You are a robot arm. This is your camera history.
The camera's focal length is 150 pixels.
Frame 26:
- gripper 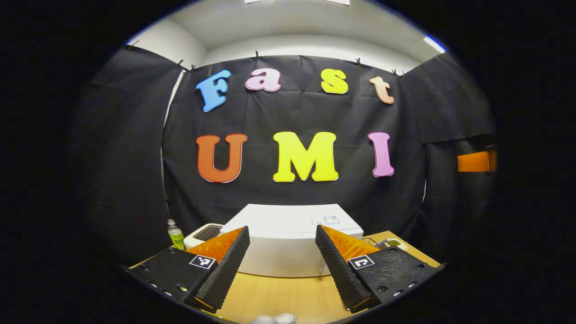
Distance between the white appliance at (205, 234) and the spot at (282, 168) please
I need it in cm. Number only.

50.0

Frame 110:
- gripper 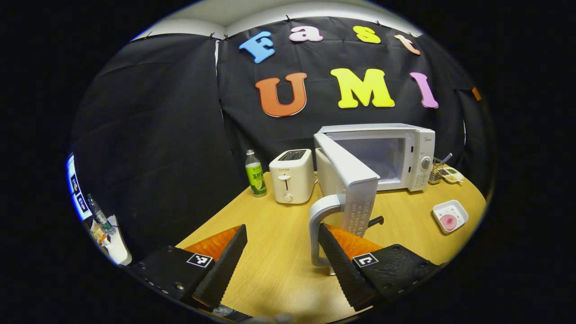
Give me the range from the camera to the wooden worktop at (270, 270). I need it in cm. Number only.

21.7

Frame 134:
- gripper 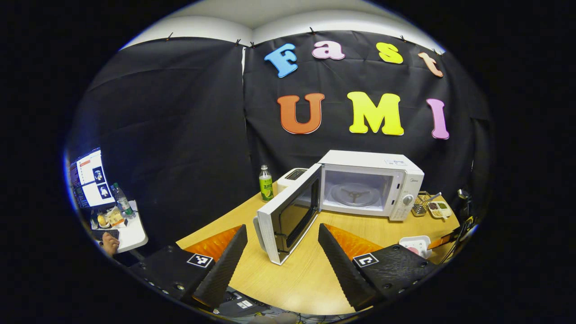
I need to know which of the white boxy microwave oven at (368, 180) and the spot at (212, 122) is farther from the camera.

spot at (212, 122)

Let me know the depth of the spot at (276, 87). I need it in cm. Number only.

85.4

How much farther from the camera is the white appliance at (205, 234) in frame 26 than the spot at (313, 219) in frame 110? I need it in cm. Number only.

26.8

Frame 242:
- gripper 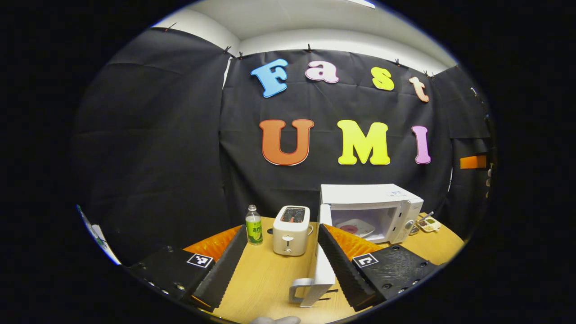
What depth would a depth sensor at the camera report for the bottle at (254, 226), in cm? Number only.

45.9

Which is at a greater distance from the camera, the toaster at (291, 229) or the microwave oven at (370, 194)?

microwave oven

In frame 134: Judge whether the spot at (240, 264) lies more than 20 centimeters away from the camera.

Yes.

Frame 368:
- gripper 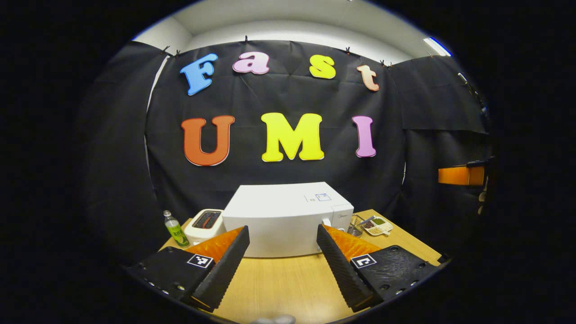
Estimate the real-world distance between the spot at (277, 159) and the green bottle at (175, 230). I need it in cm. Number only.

61.8

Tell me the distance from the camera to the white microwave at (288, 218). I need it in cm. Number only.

37.5

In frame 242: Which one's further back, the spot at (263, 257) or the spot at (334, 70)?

spot at (334, 70)

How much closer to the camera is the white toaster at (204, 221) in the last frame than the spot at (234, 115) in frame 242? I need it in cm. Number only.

35.8

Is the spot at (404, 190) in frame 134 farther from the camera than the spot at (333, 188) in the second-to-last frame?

No.

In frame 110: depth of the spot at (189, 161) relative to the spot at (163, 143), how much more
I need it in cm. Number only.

12.9

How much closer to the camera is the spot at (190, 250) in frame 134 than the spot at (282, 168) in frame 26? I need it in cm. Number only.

65.4

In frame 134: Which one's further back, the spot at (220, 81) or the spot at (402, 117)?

spot at (220, 81)

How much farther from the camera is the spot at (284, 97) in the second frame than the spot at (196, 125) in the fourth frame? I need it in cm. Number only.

10.3

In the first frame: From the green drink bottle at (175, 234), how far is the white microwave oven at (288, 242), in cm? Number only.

42.4

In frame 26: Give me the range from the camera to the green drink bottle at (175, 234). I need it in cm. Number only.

35.1

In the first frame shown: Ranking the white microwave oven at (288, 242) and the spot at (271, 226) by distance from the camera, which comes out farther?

spot at (271, 226)

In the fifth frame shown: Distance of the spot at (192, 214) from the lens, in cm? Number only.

67.2

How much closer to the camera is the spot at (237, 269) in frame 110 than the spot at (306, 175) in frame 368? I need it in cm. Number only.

57.9

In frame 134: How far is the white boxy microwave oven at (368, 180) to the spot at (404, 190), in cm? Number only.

25.9

